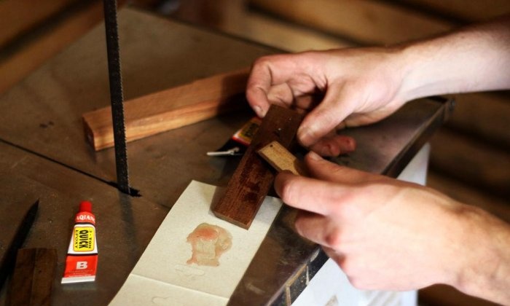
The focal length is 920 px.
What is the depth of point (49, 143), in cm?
92.7
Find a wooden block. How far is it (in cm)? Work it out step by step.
Location: (169, 108)
Opposite edges: (86, 134), (245, 86)
Size in pixels = sqrt((245 - 86)**2 + (134 - 86)**2) = 166 px
Real size ~ 17.2 cm
Depth = focal length * real size / size in pixels = 920 * 17.2 / 166 = 95.3 cm
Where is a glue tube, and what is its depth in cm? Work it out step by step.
Location: (82, 248)
Opposite edges: (78, 282), (87, 201)
Size in pixels = sqrt((87 - 78)**2 + (282 - 201)**2) = 81 px
Real size ~ 7.1 cm
Depth = focal length * real size / size in pixels = 920 * 7.1 / 81 = 80.6 cm
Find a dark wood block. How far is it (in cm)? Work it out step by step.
Location: (256, 169)
Opposite edges: (229, 221), (288, 109)
Size in pixels = sqrt((288 - 229)**2 + (221 - 109)**2) = 127 px
Real size ~ 11.8 cm
Depth = focal length * real size / size in pixels = 920 * 11.8 / 127 = 85.5 cm
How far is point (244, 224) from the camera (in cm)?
82.3
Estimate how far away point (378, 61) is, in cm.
96.0
